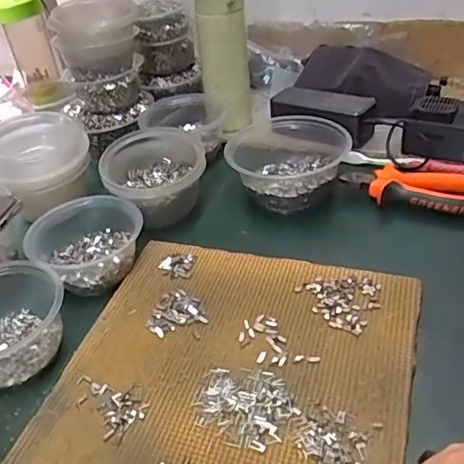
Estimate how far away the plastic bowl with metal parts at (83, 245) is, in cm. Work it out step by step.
Edges: (22, 245), (137, 245)
Actual span ≈ 11.6 cm
Span in the image = 137 − 22 = 115 px
Focal length ≈ 520 px
Distance = focal length × actual span ÷ span in the image = 520 × 11.6 ÷ 115 = 52.5 cm
